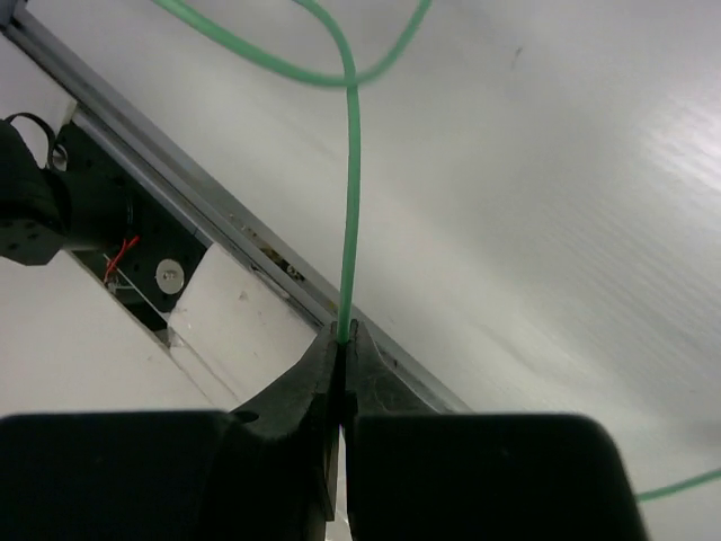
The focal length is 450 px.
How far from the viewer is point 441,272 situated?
0.284 meters

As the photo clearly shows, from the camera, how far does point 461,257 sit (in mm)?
278

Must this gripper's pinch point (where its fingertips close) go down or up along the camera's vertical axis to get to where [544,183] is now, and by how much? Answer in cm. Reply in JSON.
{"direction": "up", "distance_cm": 7.2}

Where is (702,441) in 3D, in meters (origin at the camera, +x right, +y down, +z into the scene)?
(0.181, 0.089, 0.235)

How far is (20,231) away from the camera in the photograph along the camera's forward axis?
0.925ft

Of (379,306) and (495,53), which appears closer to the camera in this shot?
(495,53)

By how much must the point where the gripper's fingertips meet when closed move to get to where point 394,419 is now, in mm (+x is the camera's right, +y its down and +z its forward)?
(8, -8, -116)

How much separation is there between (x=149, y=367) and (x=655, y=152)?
40.5 cm

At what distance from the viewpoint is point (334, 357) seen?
0.107m

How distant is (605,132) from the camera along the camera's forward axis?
0.242 m

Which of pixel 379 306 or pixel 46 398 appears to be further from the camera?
pixel 46 398

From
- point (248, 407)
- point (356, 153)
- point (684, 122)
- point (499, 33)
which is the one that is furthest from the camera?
point (356, 153)

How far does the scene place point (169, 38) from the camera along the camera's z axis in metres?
0.357

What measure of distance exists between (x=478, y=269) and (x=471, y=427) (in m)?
0.251

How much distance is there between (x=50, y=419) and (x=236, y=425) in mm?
14

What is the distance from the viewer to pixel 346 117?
30.1 centimetres

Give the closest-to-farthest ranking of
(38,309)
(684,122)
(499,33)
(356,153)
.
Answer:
(684,122)
(499,33)
(356,153)
(38,309)

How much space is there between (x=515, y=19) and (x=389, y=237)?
14.8cm

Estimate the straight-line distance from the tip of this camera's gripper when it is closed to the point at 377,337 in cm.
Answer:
15.8

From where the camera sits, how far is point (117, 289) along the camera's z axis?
40.7 cm

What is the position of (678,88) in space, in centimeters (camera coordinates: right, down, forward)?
(16.4, -9.6, 22.8)

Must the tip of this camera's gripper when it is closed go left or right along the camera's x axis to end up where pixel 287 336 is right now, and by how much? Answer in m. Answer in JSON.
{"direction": "left", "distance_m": 0.050}

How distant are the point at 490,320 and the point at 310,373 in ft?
0.652

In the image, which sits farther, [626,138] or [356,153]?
[356,153]

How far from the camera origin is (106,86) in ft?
1.271

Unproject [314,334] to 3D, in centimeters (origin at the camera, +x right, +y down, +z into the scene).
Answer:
(-3.4, 4.3, 32.2)

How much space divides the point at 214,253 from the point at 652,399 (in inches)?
12.16
